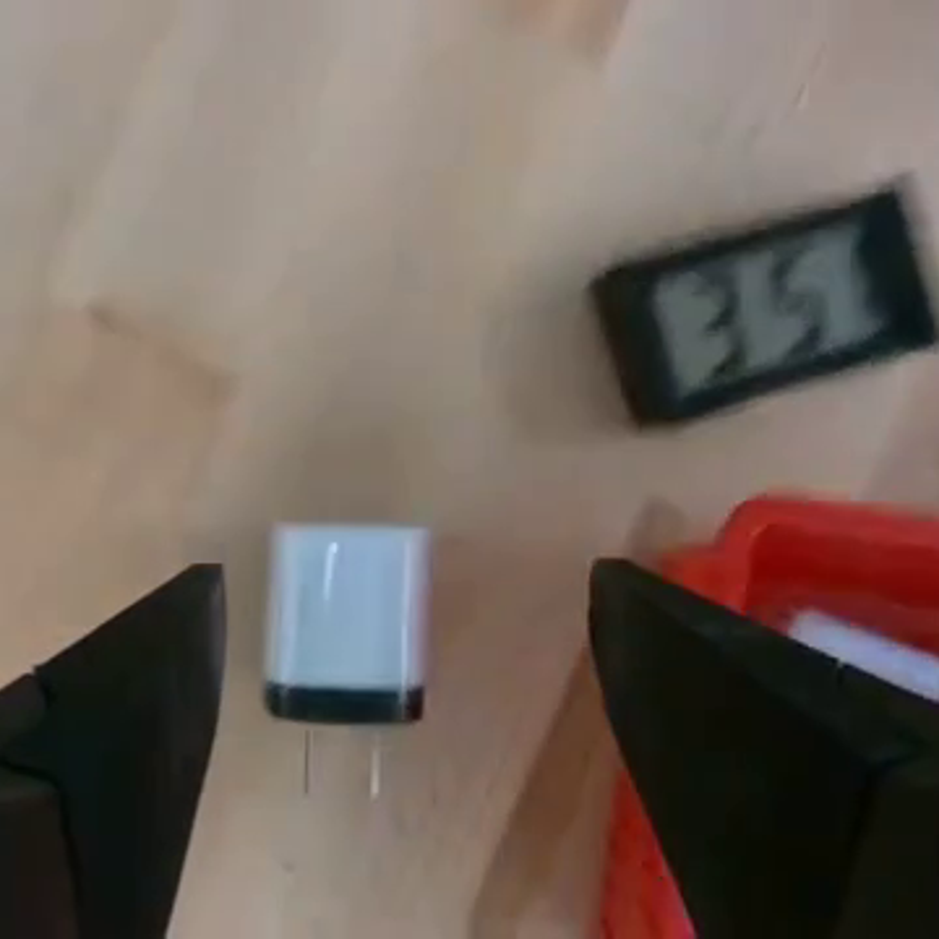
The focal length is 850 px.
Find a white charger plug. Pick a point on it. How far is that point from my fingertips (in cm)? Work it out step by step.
Where the fingertips would meet: at (427, 606), depth ≈ 10.9 cm
White charger plug: at (345, 622), depth ≈ 14.9 cm
Forward = object depth - fingertip depth = 14.9 - 10.9 = 4.0 cm
Right of the fingertips ≈ -1.0 cm
Down from the fingertips ≈ 1.0 cm
Straight-line distance = √(forward² + right² + down²) = √(4.0² + (-1.0)² + 1.0²) = 4.2 cm
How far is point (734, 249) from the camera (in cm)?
17.1
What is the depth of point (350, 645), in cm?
14.8
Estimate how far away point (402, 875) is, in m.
0.176
